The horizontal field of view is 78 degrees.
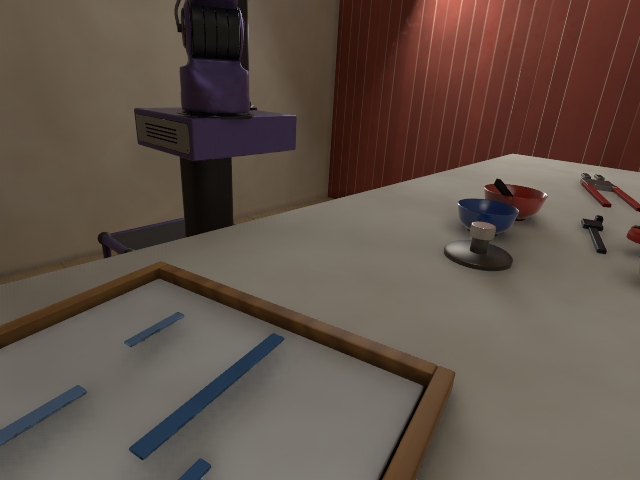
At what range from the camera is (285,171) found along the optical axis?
127.53 inches

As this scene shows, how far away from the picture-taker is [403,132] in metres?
3.039

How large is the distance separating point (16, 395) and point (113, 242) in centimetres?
75.5

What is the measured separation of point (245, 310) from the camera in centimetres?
43.8

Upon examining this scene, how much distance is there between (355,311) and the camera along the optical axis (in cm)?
46.4

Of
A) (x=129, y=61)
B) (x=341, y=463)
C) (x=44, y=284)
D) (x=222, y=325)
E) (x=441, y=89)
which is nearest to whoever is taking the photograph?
(x=341, y=463)

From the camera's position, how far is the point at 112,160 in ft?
7.323

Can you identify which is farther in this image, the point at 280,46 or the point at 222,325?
the point at 280,46

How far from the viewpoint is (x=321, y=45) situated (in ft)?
10.287

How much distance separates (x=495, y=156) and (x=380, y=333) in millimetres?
2544

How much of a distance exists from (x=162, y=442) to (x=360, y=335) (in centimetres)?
22.2

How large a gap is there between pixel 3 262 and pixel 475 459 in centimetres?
240.8

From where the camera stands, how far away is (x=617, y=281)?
1.899ft

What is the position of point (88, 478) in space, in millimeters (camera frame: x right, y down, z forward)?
(-145, 149, 248)

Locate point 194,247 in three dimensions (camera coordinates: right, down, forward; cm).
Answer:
(-19.4, 1.2, 61.3)

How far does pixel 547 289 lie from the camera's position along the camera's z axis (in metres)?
0.543

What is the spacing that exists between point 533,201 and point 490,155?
205.1 cm

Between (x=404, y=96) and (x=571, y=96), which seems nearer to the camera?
(x=571, y=96)

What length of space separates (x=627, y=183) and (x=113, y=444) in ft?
5.017

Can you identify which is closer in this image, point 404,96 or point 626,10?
point 626,10

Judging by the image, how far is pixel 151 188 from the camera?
244.6 centimetres

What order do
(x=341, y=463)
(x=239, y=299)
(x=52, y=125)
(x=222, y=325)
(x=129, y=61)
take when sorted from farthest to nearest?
(x=129, y=61) → (x=52, y=125) → (x=239, y=299) → (x=222, y=325) → (x=341, y=463)

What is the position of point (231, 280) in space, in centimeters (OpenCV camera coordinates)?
(-11.6, 5.3, 51.9)
